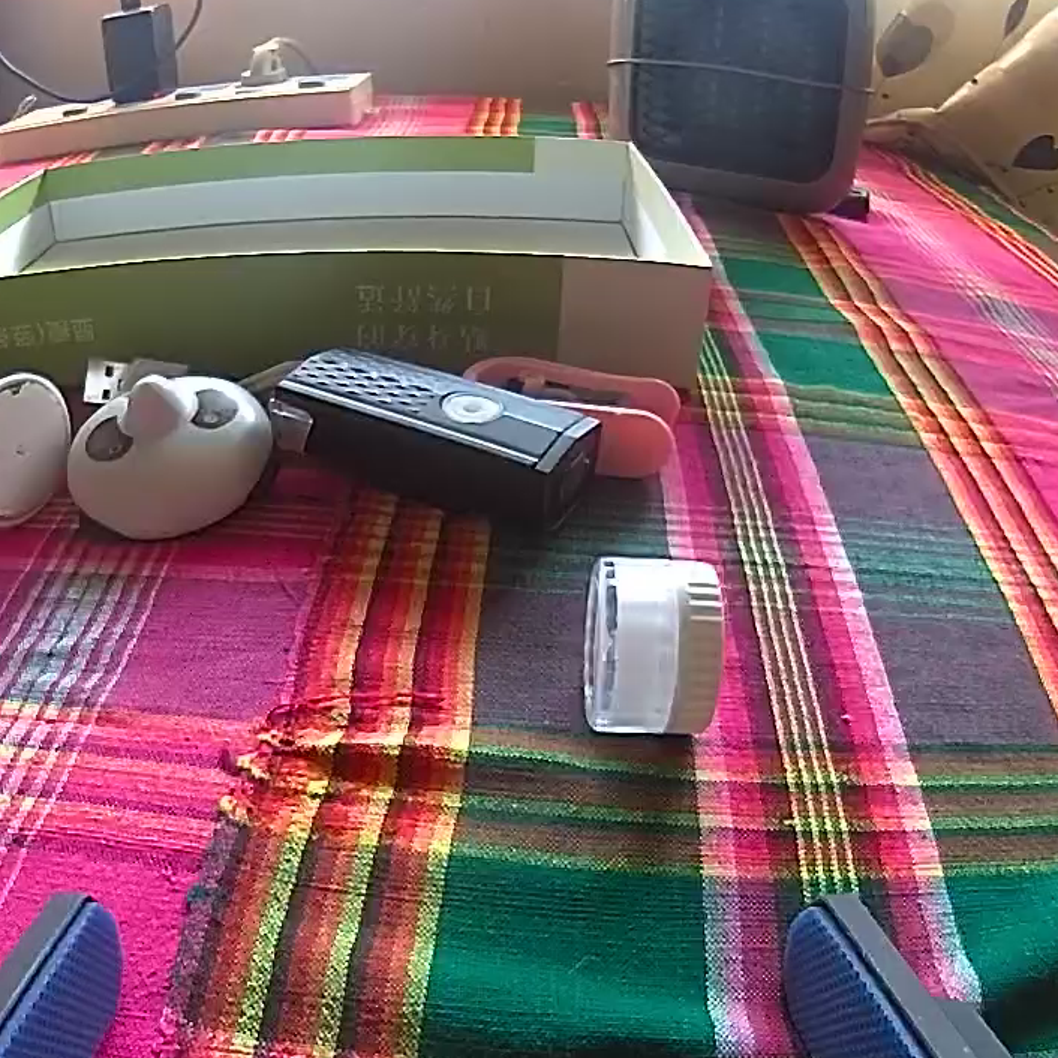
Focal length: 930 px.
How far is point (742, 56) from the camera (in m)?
0.32
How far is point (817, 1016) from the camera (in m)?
0.10
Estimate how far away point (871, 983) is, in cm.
8.9
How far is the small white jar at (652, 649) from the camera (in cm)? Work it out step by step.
Real span ≈ 2.7 cm
Endpoints: (650, 737), (656, 557)
Span in the image = √((656 - 650)² + (737 - 557)²) = 180 px
Depth = focal length × real span / span in the image = 930 × 2.7 / 180 = 13.9 cm
